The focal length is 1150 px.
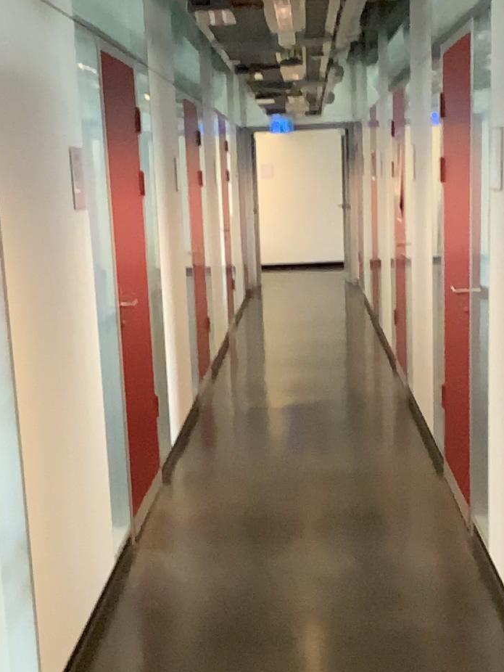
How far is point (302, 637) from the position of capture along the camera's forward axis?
13.0ft

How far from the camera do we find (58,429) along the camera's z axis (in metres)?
3.60

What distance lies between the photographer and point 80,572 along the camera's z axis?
4003 mm

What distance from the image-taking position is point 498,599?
4.26 m

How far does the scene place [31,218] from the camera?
11.5 ft
